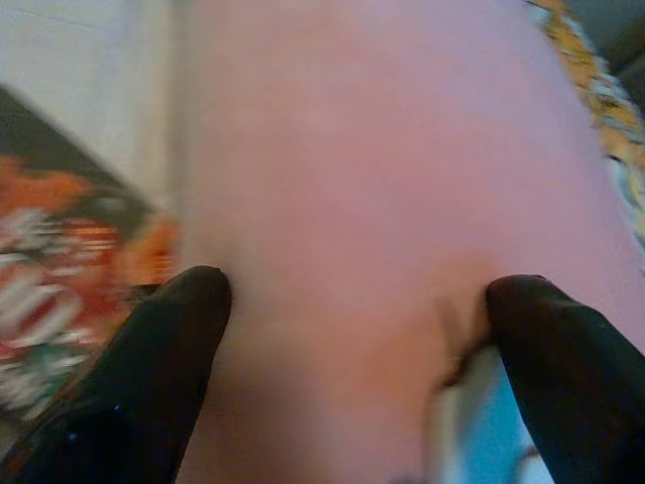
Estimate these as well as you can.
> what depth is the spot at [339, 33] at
5.2 in
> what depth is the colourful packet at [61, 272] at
6.3 in
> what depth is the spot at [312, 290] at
3.8 in
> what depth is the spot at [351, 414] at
3.4 in
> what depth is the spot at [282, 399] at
3.4 in
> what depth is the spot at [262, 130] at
4.7 in
